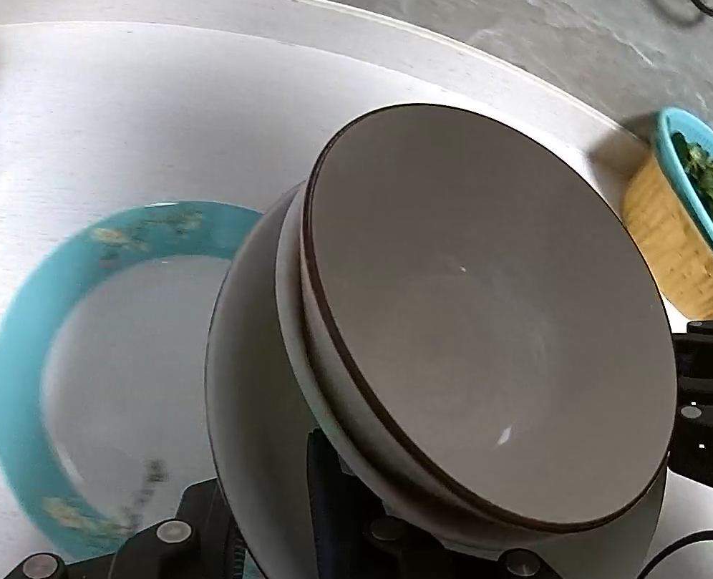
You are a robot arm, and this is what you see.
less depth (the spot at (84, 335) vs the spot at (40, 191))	spot at (84, 335)
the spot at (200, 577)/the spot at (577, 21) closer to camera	spot at (200, 577)
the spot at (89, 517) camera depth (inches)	6.5
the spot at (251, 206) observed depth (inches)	11.7
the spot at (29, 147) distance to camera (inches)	11.1
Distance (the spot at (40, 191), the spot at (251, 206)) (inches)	6.3
